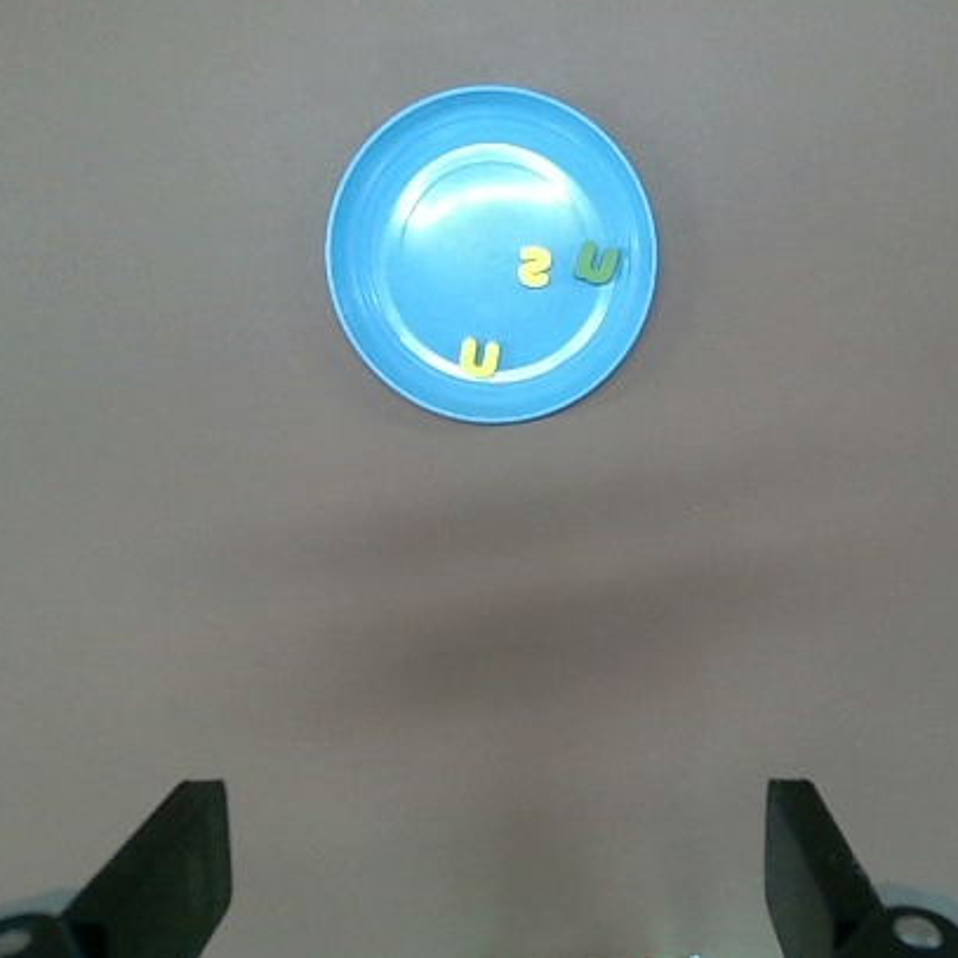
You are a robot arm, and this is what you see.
The blue plate has a width of 196 millimeters.
The depth at the blue plate is 560 millimeters.
